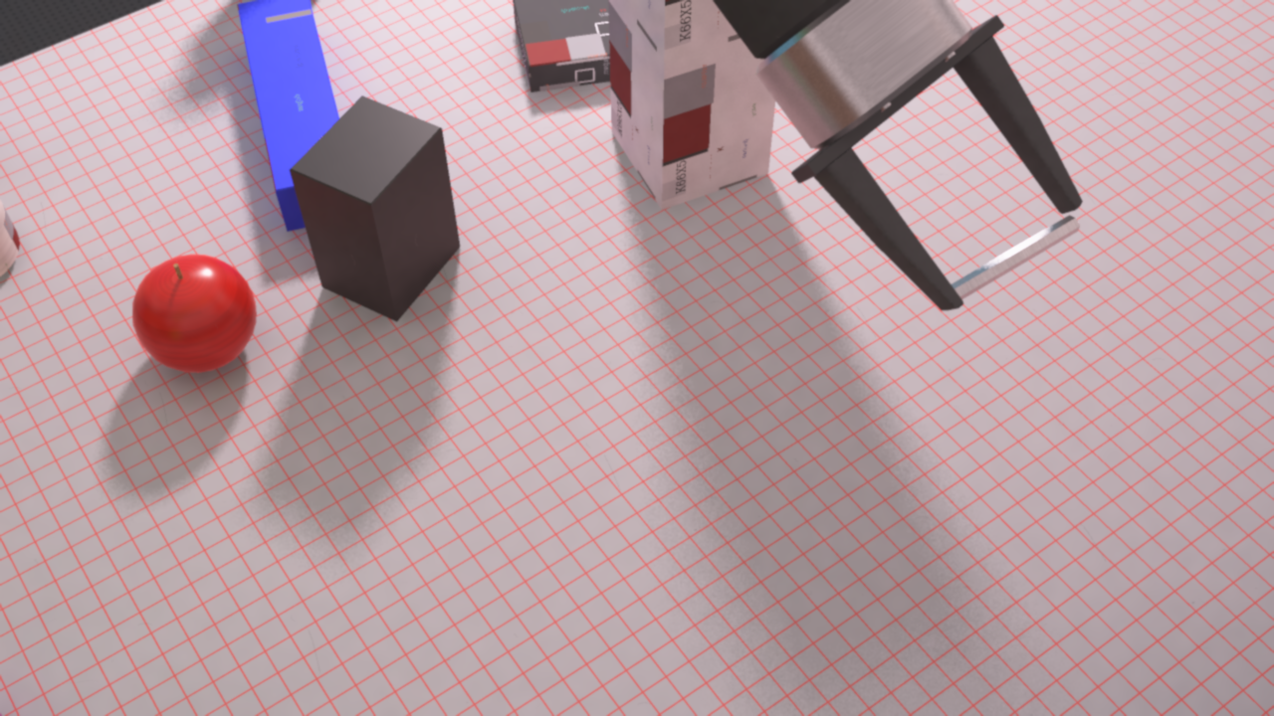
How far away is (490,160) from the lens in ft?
2.964

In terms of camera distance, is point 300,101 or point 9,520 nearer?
point 9,520

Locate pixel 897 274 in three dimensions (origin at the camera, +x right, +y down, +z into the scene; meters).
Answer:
(0.154, -0.049, 0.845)

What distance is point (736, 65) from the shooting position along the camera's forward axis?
80.8 cm

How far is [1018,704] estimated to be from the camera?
68.3cm

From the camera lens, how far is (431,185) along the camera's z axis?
796 millimetres

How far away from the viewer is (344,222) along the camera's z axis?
30.41 inches

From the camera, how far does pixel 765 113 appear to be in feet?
2.792

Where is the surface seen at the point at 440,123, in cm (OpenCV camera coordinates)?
(-12.7, -15.1, 92.4)

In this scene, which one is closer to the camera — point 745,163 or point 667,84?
point 667,84

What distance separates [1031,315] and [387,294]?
0.369m

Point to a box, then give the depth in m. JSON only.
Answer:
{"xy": [377, 206], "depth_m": 0.753}

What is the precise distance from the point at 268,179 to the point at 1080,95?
525 mm

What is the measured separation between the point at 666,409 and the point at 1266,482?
0.320 m

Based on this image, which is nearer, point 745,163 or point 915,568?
point 915,568

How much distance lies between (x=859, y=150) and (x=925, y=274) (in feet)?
1.177

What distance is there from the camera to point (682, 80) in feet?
2.621

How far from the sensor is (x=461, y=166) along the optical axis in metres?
0.900
